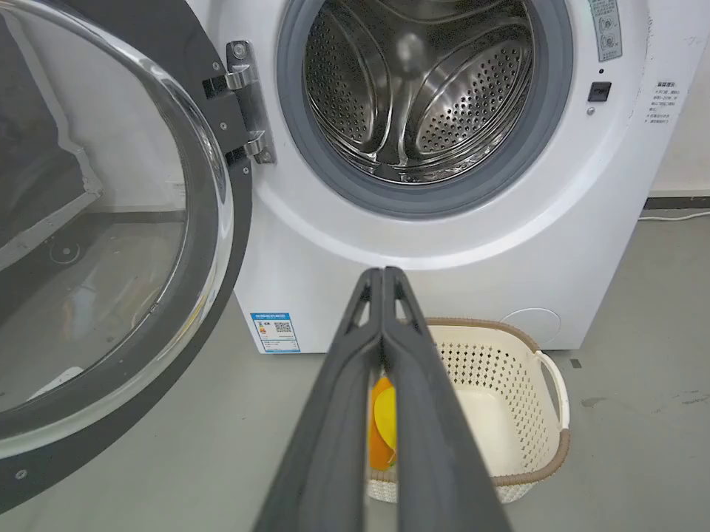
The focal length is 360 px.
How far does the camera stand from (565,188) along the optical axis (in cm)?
45.6

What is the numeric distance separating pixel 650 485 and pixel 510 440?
0.207m

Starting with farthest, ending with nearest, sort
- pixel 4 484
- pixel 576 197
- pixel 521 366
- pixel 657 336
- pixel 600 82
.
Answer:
1. pixel 657 336
2. pixel 521 366
3. pixel 576 197
4. pixel 600 82
5. pixel 4 484

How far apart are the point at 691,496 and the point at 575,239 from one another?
40.9cm

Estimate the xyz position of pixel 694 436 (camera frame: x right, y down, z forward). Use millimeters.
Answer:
(546, 278, 513)

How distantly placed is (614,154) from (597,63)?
109 mm

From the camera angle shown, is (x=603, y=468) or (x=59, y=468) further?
(x=603, y=468)

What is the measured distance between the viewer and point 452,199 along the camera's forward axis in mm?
490

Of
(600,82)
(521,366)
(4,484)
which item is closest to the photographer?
(4,484)

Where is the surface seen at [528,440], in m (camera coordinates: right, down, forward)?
(0.250, 0.255, 0.501)

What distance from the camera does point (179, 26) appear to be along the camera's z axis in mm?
322

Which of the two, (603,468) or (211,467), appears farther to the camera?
(211,467)

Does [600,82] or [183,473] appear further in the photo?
[183,473]

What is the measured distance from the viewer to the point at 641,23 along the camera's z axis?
32.5cm

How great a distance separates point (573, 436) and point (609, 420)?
76mm

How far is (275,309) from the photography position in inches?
24.98

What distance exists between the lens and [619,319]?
71.3cm

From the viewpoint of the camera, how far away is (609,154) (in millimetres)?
410

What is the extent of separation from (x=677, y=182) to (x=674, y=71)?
33.52 inches

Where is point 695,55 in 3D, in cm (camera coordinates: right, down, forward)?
(36.0, -22.6, 32.7)

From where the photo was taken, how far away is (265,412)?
0.655 m

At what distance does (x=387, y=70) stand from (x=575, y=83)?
39.7 cm

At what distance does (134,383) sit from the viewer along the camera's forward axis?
0.976 feet
